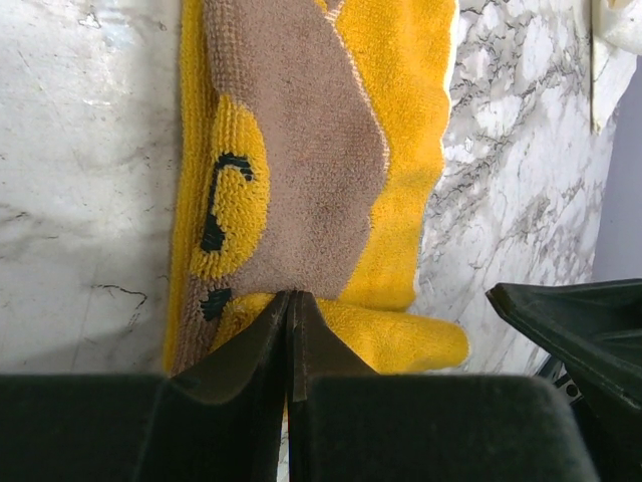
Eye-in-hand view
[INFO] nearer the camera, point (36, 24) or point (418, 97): Point (36, 24)
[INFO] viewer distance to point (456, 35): 223 millimeters
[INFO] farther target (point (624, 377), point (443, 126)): Point (443, 126)
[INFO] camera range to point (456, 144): 245 millimeters
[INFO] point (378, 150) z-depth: 163 millimeters
